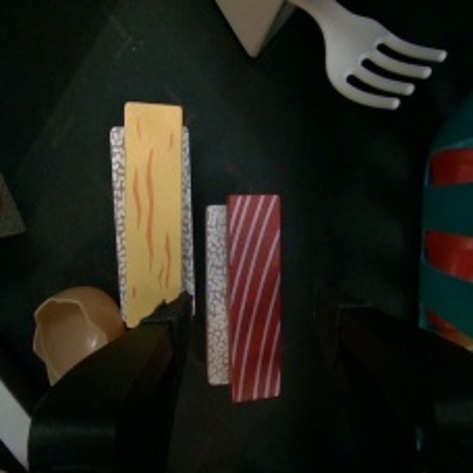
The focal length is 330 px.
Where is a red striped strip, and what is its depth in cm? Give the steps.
Location: (254, 223)
Edge pixels: (229, 298), (279, 298)
Apparent size = 279 - 229 = 50 px
Physical size ≈ 2.4 cm
Depth = focal length × physical size / apparent size = 330 × 2.4 / 50 = 15.8 cm
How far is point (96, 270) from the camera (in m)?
0.17
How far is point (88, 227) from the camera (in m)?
0.17
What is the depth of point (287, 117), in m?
0.18
